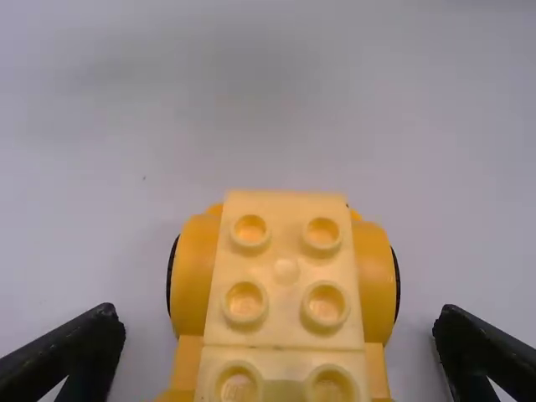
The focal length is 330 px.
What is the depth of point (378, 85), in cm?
17.8
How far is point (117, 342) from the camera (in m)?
0.09
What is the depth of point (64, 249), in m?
0.12
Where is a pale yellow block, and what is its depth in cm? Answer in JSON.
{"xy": [286, 244], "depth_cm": 7.5}
